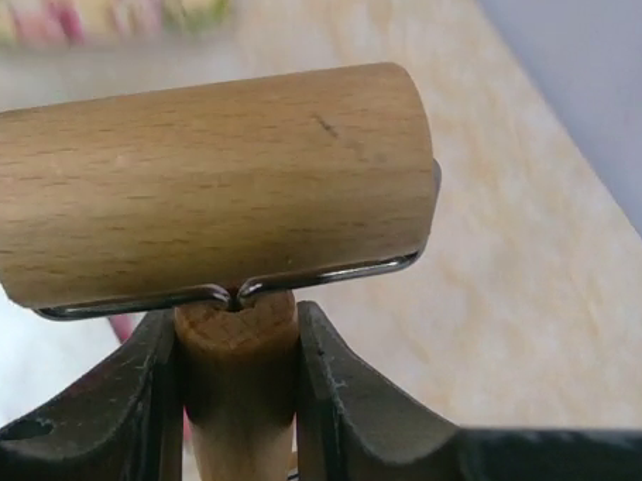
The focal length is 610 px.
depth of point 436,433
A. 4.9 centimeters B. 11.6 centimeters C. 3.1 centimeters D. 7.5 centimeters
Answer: D
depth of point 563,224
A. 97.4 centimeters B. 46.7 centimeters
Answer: B
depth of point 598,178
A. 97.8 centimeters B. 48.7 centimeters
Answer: B
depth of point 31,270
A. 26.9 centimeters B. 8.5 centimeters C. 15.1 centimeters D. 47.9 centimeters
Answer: B
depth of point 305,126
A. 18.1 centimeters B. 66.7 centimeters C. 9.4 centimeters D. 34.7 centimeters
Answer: C
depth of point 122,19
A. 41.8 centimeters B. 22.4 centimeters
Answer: A
